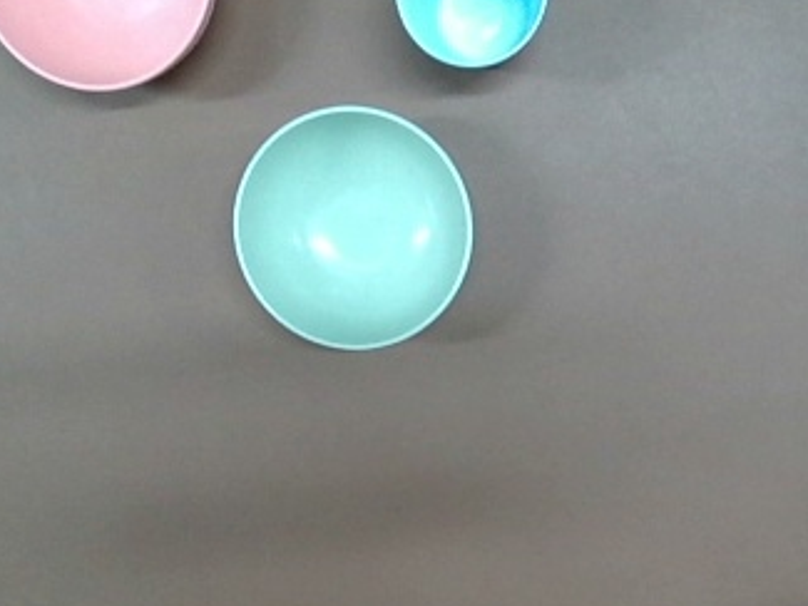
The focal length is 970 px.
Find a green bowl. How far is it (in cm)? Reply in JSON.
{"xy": [349, 217], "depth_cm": 57.5}
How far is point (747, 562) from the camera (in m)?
0.624
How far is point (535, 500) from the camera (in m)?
0.621
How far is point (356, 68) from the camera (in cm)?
57.2
